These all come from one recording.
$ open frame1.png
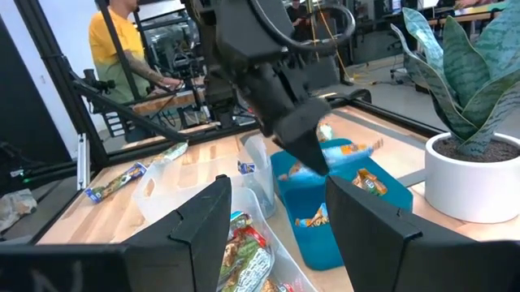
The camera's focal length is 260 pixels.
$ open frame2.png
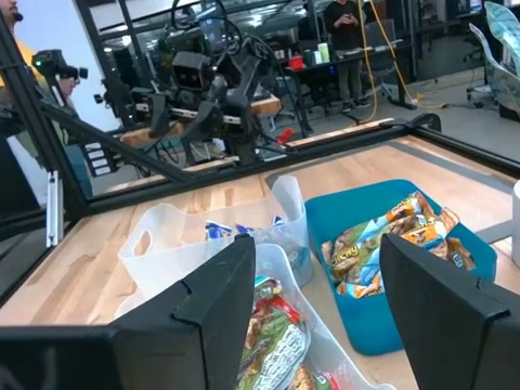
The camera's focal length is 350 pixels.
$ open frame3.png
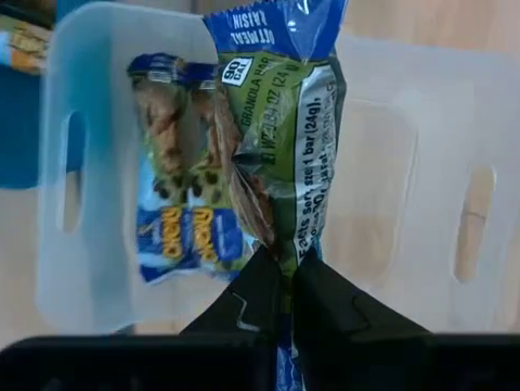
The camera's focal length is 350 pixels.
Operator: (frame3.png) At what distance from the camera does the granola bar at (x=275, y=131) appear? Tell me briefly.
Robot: Estimated at 8 cm.
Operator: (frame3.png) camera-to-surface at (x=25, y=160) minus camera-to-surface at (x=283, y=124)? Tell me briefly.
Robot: Roughly 13 cm farther from the camera.
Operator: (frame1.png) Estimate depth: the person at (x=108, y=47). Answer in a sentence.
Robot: The person at (x=108, y=47) sits about 177 cm away.
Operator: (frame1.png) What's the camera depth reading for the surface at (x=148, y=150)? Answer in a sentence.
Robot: It's about 74 cm away.
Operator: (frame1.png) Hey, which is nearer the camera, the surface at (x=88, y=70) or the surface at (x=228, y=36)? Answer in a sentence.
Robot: The surface at (x=228, y=36) is nearer the lens.
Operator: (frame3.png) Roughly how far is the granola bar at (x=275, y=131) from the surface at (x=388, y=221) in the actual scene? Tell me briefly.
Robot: Around 17 cm, point to point.
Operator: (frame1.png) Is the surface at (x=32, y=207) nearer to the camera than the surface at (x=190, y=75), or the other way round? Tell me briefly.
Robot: Closer: the surface at (x=190, y=75)
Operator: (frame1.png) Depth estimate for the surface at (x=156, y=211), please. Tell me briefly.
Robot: 37 cm or so.
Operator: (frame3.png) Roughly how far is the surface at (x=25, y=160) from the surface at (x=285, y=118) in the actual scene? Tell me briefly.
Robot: 20 cm
